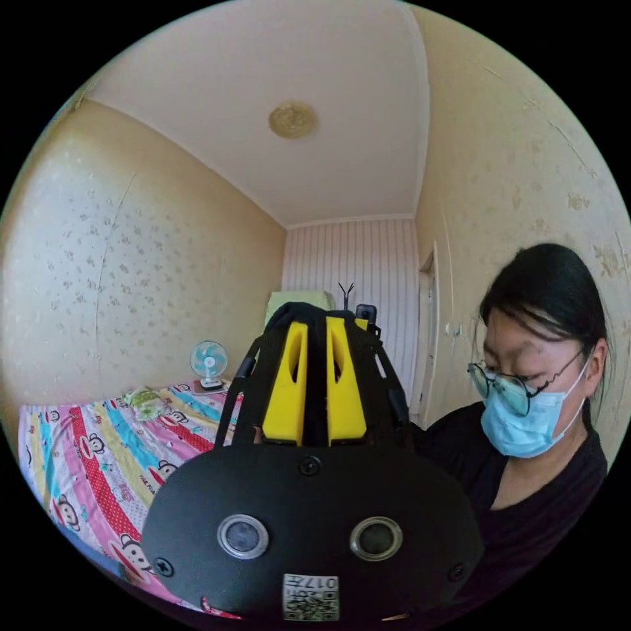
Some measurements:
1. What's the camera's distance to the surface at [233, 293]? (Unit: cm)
211.1
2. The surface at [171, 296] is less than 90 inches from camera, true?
Yep.
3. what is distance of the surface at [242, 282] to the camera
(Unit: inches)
87.9
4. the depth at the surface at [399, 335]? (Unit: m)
2.425
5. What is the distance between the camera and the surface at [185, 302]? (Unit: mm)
1532
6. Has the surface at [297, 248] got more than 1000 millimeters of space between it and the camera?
Yep.
